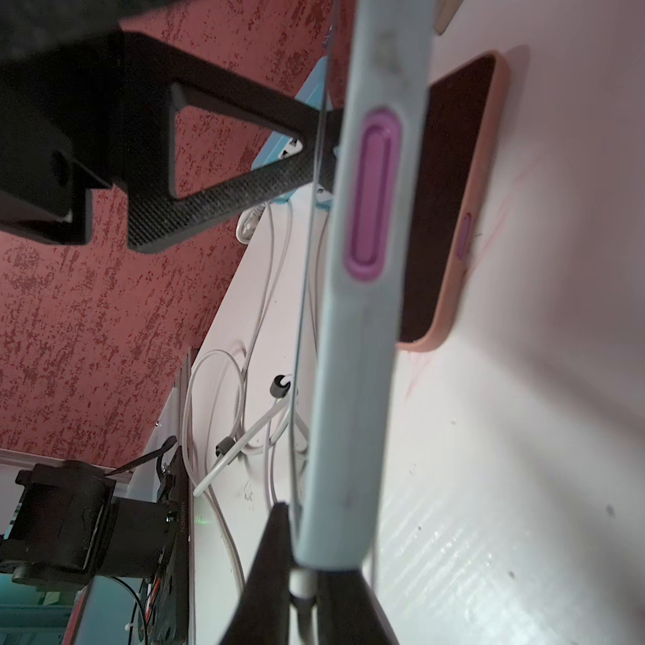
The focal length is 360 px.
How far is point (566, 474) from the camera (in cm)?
10.7
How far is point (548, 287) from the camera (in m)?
0.128
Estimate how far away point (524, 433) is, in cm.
12.0
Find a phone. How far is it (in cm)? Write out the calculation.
Position in the image: (468, 95)
Edges: (412, 351), (475, 58)
Size in the image = √((475 − 412)² + (351 − 58)²) = 300 px
Physical size ≈ 14.6 cm
Distance from the camera = focal length × physical size / size in the image = 360 × 14.6 / 300 = 17.5 cm
